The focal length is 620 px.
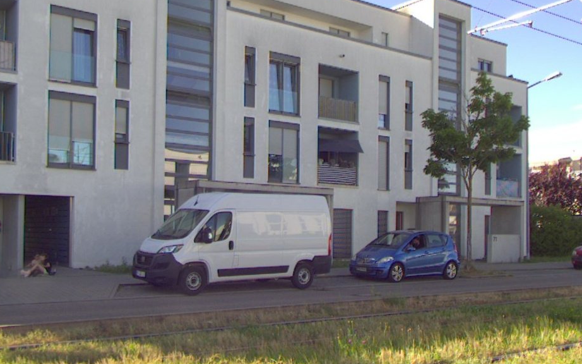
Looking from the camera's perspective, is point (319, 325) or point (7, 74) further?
point (7, 74)

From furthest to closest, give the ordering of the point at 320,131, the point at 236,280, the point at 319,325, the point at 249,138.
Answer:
the point at 320,131 > the point at 249,138 > the point at 236,280 > the point at 319,325

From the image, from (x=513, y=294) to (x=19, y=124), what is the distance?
15491 millimetres

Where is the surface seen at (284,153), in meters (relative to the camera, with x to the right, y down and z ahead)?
(-0.33, -1.14, 26.93)

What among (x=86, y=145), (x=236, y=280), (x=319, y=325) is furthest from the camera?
(x=86, y=145)

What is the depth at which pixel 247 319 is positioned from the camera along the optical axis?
908cm

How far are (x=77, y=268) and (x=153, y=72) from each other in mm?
8412

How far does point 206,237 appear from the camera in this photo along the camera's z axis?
15.0 metres

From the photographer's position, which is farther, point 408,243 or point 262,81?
point 262,81

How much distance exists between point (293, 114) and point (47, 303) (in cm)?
1763

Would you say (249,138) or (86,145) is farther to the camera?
(249,138)

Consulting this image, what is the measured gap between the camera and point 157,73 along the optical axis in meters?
23.0

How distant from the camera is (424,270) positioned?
71.4ft

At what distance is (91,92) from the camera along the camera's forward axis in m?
21.4

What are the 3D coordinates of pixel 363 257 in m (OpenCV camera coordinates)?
(2.24, 2.30, 19.75)

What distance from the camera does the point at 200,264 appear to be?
15289 mm

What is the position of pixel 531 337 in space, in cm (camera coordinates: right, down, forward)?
(322, 201, 859)

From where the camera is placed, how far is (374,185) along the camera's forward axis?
30.1 m

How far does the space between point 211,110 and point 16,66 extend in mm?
7486

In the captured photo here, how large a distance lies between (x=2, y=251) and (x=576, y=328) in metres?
18.1

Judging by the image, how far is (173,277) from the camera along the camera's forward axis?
14.7 meters

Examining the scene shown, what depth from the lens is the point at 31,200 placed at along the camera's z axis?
24181mm

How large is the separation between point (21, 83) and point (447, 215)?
23.3m
